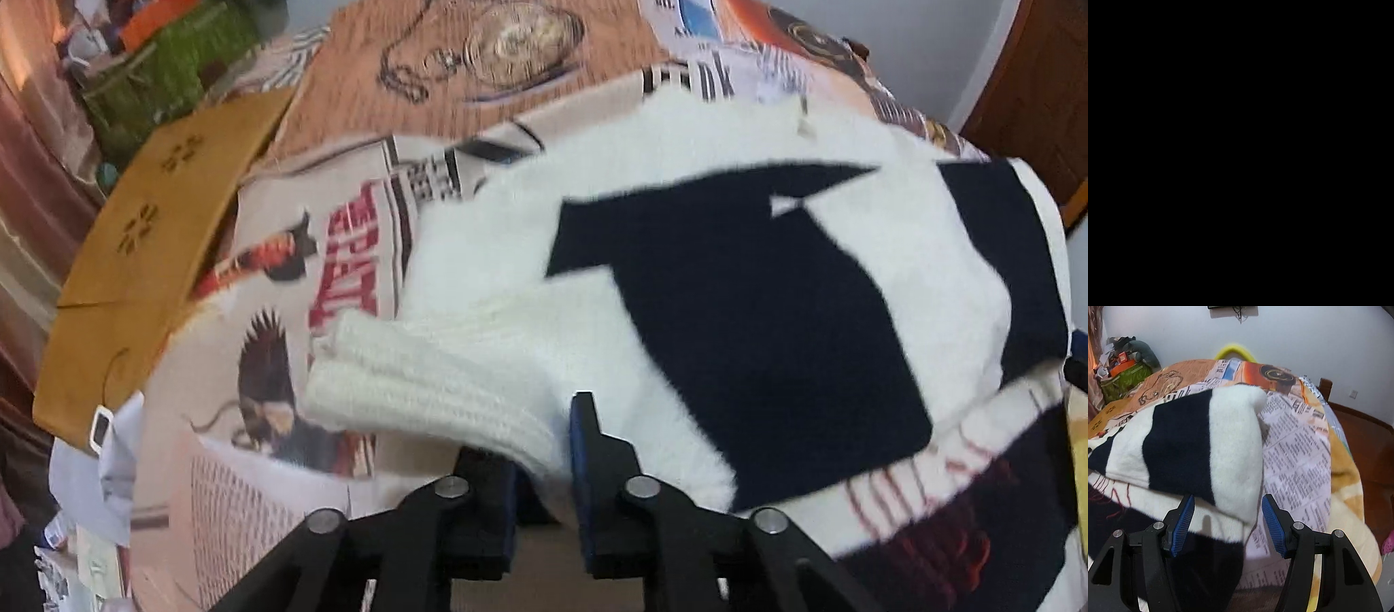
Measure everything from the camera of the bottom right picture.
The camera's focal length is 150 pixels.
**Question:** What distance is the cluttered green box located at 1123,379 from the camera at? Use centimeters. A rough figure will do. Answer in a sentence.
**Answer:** The depth is 92 centimeters.

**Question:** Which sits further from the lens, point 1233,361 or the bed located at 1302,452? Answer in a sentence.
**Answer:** The more distant is point 1233,361.

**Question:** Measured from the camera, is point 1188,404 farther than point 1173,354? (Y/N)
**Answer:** N

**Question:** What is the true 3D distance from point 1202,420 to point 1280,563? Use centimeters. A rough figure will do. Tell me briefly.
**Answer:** approx 17 centimeters

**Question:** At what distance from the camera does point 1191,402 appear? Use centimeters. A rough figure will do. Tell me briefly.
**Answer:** 16 centimeters.

